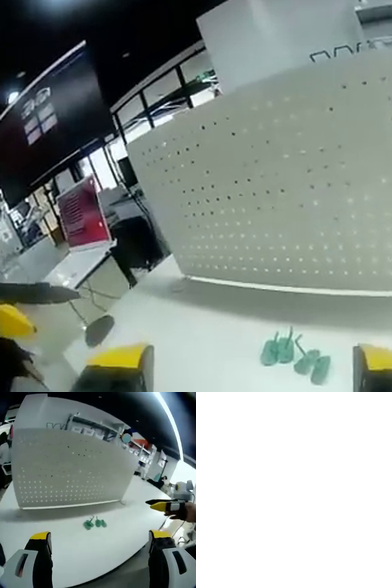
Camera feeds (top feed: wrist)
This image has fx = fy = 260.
Prompt: From the camera's point of view, is pixel [297, 228] more than 35 in away? (yes/no)
Response: no

Prompt: Estimate, in the real 3D scene, the distance from the mounting plate seen at [356, 173] to pixel [206, 63]. No need to be exact. Tell me briefly.
Response: My estimate is 157 in.

Prompt: How far do you reckon pixel [258, 57] is from pixel [79, 55]? No need to be exact. Tell me briefly.
Response: Close to 94 in.

Prompt: i need the depth for the mounting plate seen at [356, 173]
No need to be exact. Tell me briefly.
Response: It's roughly 11 in from the lens.

Prompt: How far away does pixel [258, 57] sit from the point where this was shot? No need to be exact. Tell me briefly.
Response: 99 in.

Prompt: How far off is pixel [93, 97] from whoever took this picture? No need to be exact. Tell me briefly.
Response: Somewhere near 27 in.

Prompt: Find the depth of pixel [206, 63]. No need to be exact. Tell me briefly.
Response: Somewhere near 145 in.

Prompt: Which has the larger depth value, pixel [202, 206] or pixel [79, 55]? Tell me briefly.
Response: It would be pixel [79, 55].

